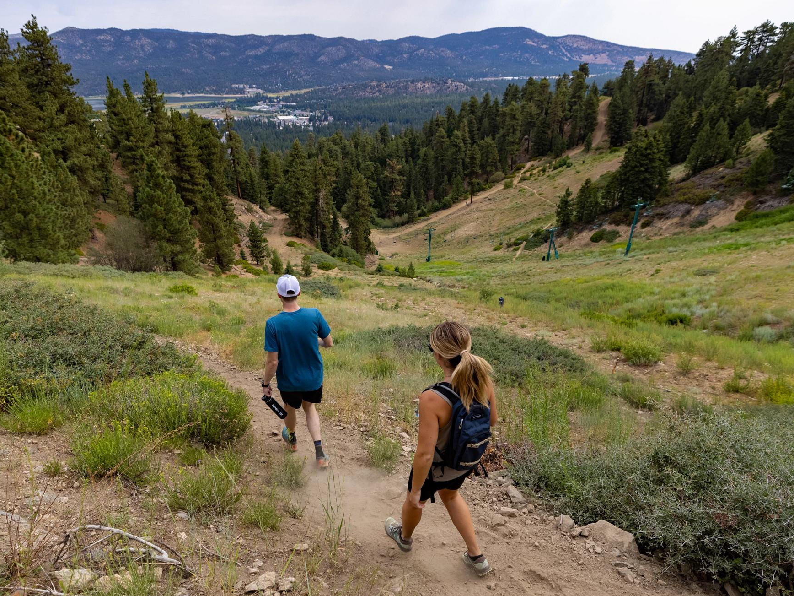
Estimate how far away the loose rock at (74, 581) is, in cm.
235.0
